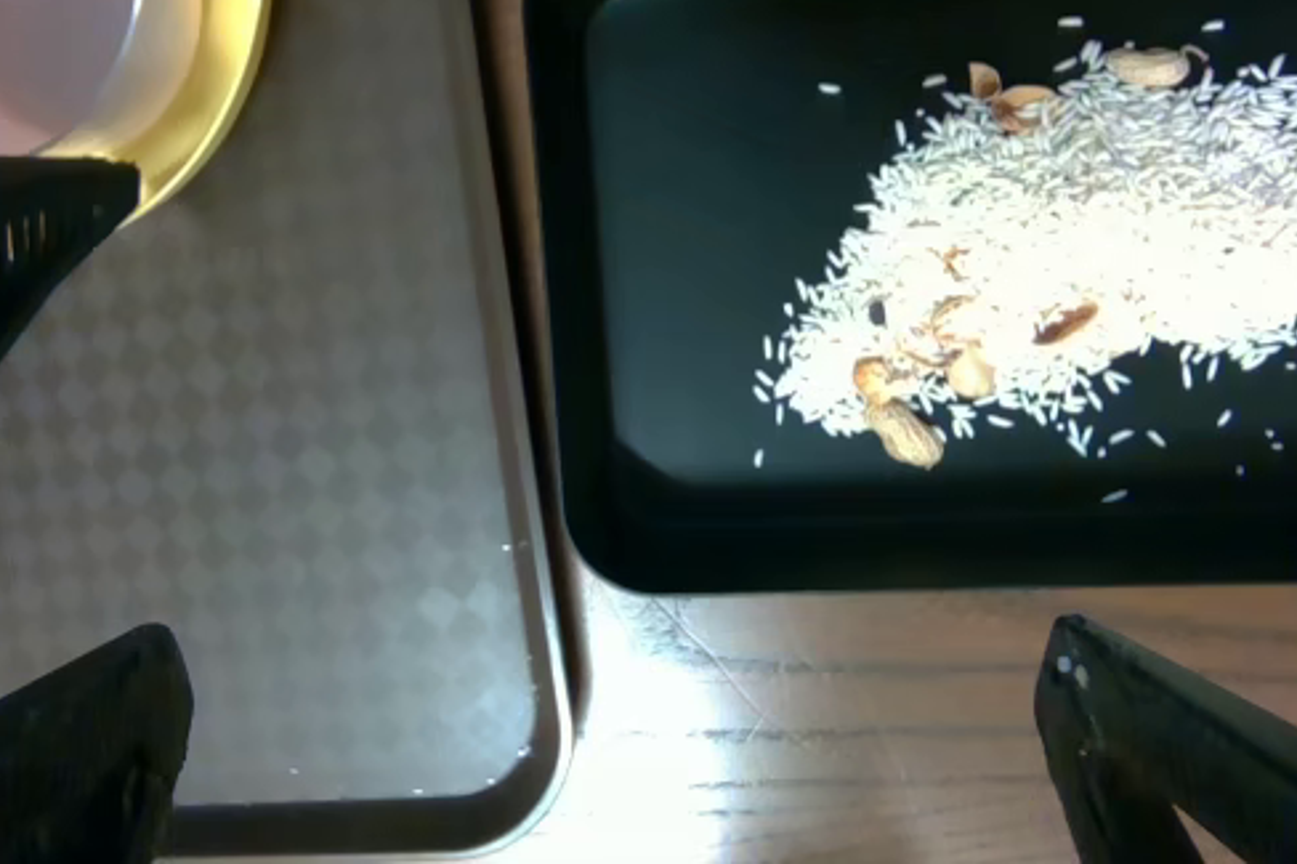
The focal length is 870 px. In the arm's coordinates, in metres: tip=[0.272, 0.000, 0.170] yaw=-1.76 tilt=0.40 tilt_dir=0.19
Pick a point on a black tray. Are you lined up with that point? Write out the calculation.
Black tray: pixel (705, 11)
Spot straight below the gripper: (688, 458)
Gap right in the image ≈ 0.004 m
Gap up in the image ≈ 0.137 m
Image right, in the arm's axes = (cos(yaw), sin(yaw)) = (cos(-1.76), sin(-1.76)) = (-0.188, -0.982)
Image up, in the arm's axes = (-sin(yaw), cos(yaw)) = (0.982, -0.188)
Move = gap right * image right + gap up * image up = 0.004 * (-0.188, -0.982) + 0.137 * (0.982, -0.188) = (0.134, -0.030) m
Target = tip + move = (0.272, 0.000) + (0.134, -0.030) = (0.406, -0.030) m
Distance to move = sqrt(0.134^2 + (-0.030)^2) = 0.137 m
Lined up (within 0.02 m)? 0.137 >= 0.02, so no
